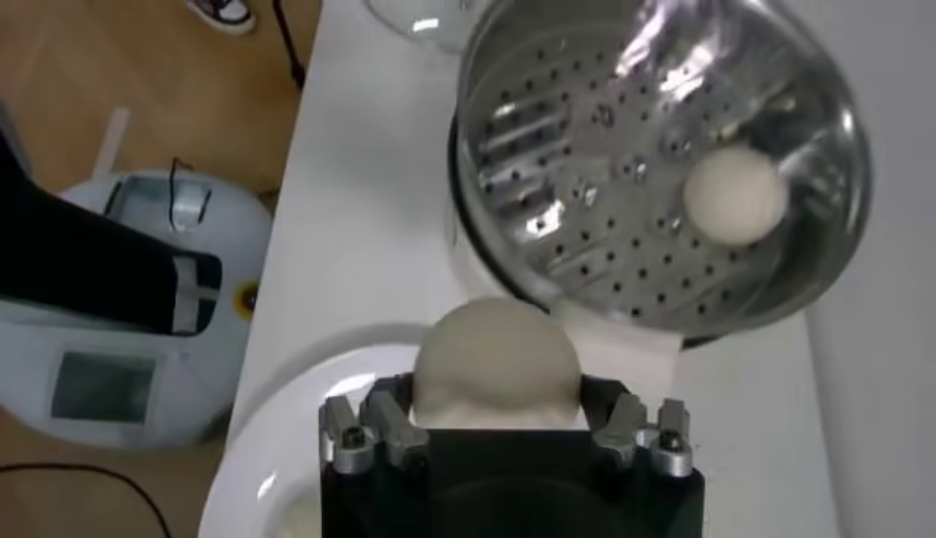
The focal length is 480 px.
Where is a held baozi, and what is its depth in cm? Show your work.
Position in the image: (496, 364)
Opposite edges: (416, 363), (578, 363)
Size in pixels = 578 - 416 = 162 px
Actual size ~ 7.7 cm
Depth = focal length * actual size / size in pixels = 480 * 7.7 / 162 = 22.8 cm
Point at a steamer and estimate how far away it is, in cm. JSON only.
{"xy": [585, 236], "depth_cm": 37.5}
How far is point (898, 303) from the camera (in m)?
0.441
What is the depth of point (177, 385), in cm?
91.6
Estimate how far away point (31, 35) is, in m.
1.407
